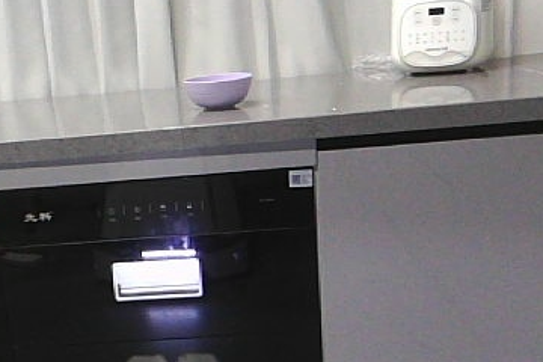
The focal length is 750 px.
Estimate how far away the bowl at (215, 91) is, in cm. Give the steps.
True size ≈ 11.2 cm
Edges: (187, 91), (248, 91)
Size in the image = 248 − 187 = 61 px
Depth = focal length × true size / size in the image = 750 × 11.2 / 61 = 137.7 cm
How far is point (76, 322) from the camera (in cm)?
140.8
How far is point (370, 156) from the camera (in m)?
1.261
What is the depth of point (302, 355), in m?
1.392
